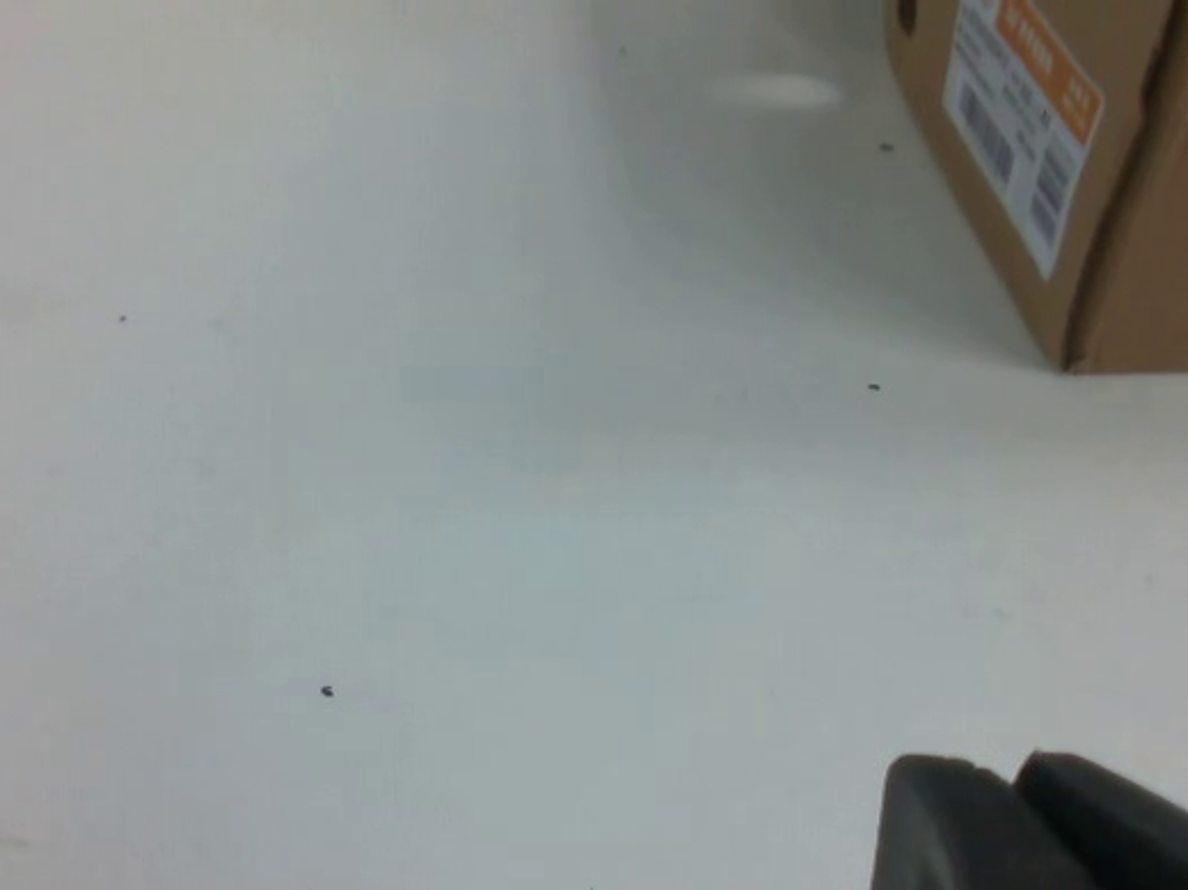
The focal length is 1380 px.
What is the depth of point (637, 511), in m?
0.330
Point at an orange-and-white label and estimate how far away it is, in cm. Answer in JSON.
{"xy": [1024, 104], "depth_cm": 37.3}
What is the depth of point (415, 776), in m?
0.274
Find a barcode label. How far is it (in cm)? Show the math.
Position in the image: (1054, 184)
Edges: (1041, 232), (1061, 152)
Apparent size = sqrt((1061 - 1041)^2 + (232 - 152)^2) = 82 px
True size ≈ 2.0 cm
Distance from the camera = focal length * true size / apparent size = 1380 * 2.0 / 82 = 33.7 cm
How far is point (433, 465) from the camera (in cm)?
34.4
